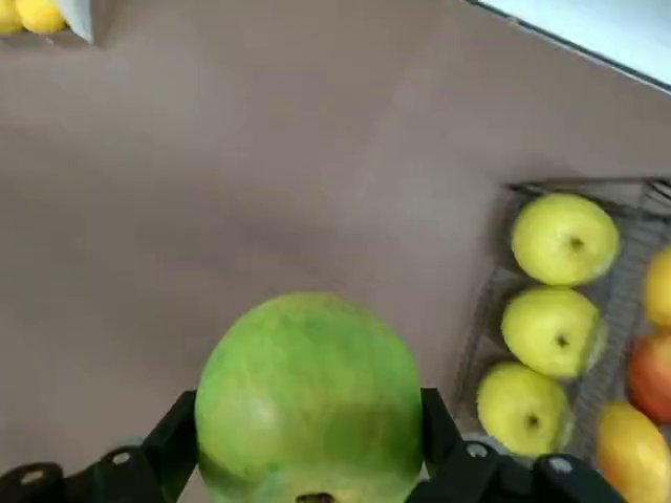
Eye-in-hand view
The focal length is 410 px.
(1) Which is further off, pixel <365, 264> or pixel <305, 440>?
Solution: pixel <365, 264>
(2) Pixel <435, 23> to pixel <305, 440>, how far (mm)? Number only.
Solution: 583
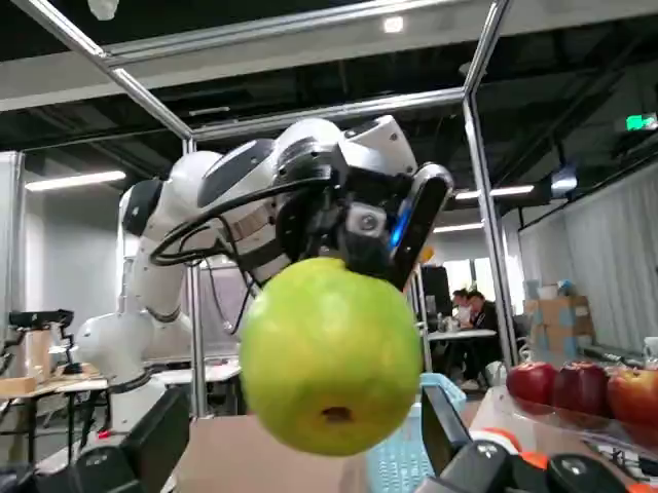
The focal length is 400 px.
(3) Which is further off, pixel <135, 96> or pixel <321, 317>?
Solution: pixel <135, 96>
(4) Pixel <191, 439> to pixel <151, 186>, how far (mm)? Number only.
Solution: 956
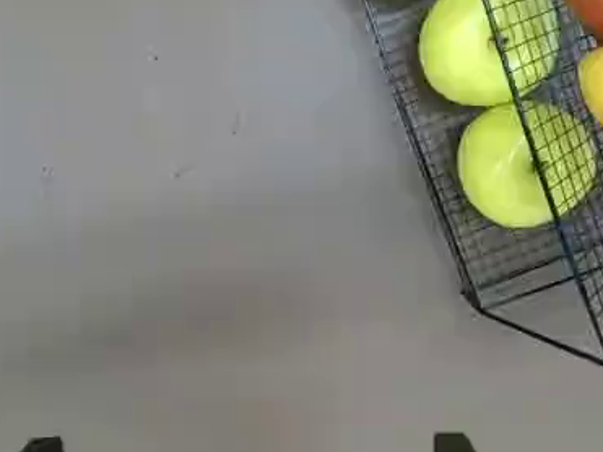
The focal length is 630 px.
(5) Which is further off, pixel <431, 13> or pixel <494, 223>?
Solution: pixel <494, 223>
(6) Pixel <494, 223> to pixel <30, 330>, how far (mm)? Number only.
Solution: 473
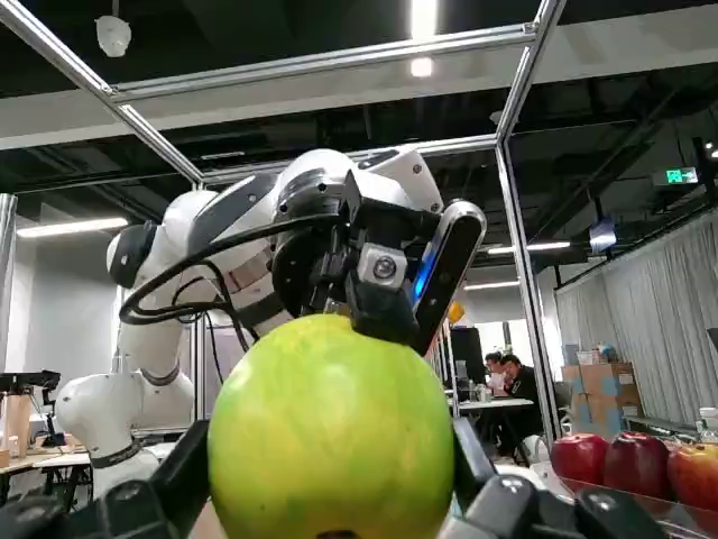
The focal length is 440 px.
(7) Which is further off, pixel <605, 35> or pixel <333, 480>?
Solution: pixel <605, 35>
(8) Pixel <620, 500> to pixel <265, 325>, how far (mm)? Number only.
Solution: 293
